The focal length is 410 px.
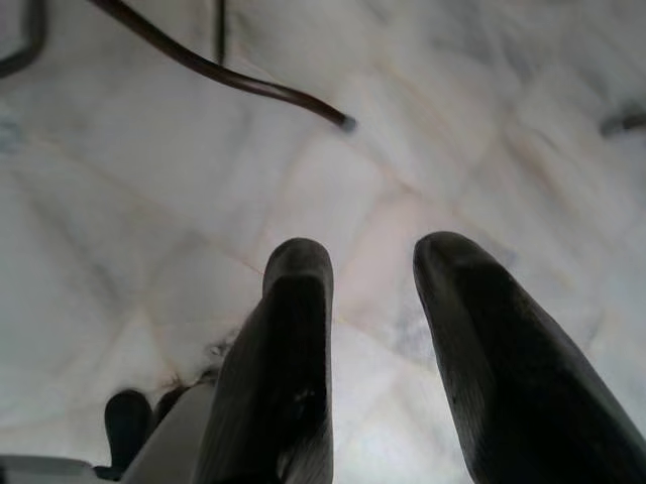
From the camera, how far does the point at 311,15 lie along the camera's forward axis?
0.775 metres

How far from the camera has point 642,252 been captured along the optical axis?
0.777 metres

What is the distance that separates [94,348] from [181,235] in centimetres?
21.3

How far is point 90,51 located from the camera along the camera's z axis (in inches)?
30.94

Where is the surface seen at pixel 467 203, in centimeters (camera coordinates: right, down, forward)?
(24.9, -5.9, 70.0)

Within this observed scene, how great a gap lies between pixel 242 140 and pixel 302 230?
0.186 m

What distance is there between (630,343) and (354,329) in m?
0.509

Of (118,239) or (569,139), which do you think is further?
(569,139)

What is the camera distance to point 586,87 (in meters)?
0.806

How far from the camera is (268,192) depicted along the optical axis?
0.673 meters

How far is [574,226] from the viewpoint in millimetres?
760

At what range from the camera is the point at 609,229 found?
30.42 inches

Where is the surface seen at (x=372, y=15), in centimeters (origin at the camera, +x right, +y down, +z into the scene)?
(9.8, -42.7, 78.5)

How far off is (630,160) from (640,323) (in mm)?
312

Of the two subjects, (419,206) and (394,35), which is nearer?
(419,206)

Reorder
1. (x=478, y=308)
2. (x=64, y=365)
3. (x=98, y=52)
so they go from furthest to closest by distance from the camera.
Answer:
(x=98, y=52) → (x=64, y=365) → (x=478, y=308)

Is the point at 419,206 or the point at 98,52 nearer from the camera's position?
the point at 419,206

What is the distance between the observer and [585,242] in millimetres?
759

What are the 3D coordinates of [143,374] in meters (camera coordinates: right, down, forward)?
(-0.271, 0.209, 0.620)

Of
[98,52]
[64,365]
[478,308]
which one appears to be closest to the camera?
[478,308]

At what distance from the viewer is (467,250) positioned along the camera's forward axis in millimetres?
85

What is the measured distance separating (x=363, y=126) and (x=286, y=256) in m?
0.653

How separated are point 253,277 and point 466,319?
0.594m
